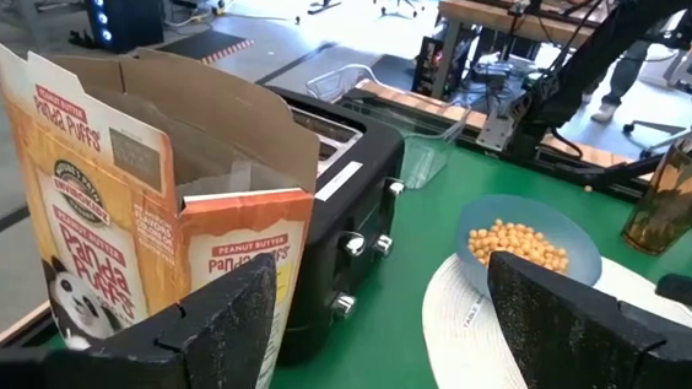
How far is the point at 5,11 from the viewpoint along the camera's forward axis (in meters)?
2.839

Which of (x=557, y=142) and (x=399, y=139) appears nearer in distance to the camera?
(x=399, y=139)

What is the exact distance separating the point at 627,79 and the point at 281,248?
344.3 cm

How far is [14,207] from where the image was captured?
1.700 m

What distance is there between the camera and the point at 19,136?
9.21 inches

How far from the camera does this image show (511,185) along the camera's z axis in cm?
70.9

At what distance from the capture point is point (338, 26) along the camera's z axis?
159.24 inches

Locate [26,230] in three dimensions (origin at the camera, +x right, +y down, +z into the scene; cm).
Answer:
(-130.4, 14.6, 160.5)

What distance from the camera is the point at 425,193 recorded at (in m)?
0.665

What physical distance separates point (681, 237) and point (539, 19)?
1.559 m

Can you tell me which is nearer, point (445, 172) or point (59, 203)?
point (59, 203)

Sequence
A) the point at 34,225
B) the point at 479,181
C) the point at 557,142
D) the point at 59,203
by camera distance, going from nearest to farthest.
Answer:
1. the point at 59,203
2. the point at 34,225
3. the point at 479,181
4. the point at 557,142

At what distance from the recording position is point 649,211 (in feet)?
1.905

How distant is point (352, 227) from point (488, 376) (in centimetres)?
21.9

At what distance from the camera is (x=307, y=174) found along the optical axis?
204 mm

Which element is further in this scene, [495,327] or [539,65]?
[539,65]

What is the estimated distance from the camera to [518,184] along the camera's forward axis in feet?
2.337

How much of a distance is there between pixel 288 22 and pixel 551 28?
110.54 inches

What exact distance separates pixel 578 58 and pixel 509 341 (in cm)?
63.4

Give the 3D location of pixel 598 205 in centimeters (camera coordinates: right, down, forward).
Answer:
(44.1, 2.0, 68.7)

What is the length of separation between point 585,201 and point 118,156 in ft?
2.407

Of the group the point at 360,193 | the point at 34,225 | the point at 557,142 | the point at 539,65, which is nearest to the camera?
the point at 34,225

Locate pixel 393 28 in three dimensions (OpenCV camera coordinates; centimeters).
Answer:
(48.4, -169.6, 409.0)
